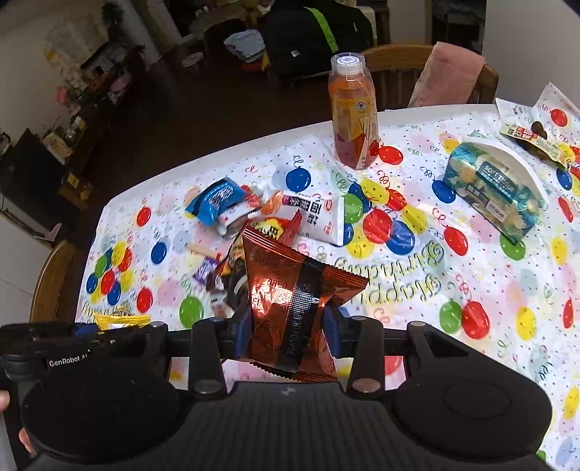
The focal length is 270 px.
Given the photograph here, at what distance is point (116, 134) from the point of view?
2303 millimetres

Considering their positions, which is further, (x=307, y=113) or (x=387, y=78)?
(x=307, y=113)

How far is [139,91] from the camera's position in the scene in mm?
2779

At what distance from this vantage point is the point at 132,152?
2002 mm

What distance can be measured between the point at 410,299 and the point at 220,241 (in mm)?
294

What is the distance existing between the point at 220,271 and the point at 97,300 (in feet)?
0.996

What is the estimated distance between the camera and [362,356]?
0.231 feet

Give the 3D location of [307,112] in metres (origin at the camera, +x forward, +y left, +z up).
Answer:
(1.618, -0.132, 0.835)

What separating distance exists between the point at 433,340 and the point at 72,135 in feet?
10.225

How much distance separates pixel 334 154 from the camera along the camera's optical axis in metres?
0.441

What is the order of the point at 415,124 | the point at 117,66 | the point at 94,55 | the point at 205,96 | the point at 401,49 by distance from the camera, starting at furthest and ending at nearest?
the point at 117,66
the point at 94,55
the point at 205,96
the point at 401,49
the point at 415,124

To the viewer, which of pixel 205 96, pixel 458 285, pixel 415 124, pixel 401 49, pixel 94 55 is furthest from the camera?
pixel 94 55

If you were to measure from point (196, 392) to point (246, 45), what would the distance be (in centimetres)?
258.1

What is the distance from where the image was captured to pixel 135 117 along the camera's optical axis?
92.81 inches

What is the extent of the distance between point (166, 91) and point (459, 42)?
3283 millimetres

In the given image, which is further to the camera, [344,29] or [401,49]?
[344,29]

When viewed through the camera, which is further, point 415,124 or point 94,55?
point 94,55

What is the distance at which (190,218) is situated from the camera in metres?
0.464

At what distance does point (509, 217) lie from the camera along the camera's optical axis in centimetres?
27.8

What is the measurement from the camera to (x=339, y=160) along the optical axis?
43.4 cm

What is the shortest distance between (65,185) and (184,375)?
2.222 m

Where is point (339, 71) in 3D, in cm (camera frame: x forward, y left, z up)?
(29.3, -6.7, 21.8)

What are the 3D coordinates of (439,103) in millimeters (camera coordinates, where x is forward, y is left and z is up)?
(640, -458, 414)
